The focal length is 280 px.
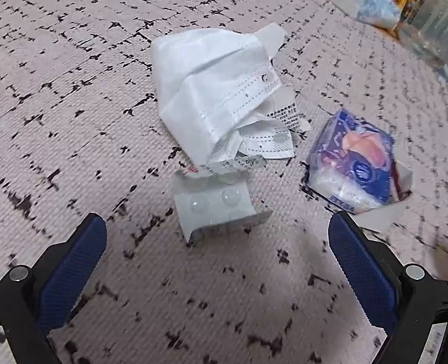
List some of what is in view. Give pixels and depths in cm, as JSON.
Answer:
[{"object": "blue tissue packet", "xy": [353, 163], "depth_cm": 16.2}, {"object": "blister pack", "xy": [216, 204], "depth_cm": 14.4}, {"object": "crumpled white face mask", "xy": [216, 86], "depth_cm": 13.5}]

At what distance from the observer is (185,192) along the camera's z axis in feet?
0.47

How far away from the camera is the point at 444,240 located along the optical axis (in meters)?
0.18

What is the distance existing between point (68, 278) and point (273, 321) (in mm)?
92

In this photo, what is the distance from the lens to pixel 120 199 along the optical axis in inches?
5.30

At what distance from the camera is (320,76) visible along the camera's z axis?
0.24 m

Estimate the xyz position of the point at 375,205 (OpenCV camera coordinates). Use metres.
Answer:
(0.094, 0.017, 0.157)

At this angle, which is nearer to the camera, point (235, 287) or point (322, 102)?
point (235, 287)

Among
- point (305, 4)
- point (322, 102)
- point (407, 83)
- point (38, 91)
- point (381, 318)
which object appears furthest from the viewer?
point (305, 4)

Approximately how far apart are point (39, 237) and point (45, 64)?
0.436 ft

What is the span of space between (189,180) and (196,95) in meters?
0.04

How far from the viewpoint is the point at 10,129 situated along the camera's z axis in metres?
0.13

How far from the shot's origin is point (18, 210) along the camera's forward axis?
0.11 m

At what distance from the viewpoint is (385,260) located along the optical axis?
0.08 m

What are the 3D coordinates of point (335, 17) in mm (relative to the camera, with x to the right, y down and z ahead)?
(179, -251, 361)

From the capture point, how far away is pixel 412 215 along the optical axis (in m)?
0.18

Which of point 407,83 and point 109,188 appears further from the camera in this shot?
point 407,83
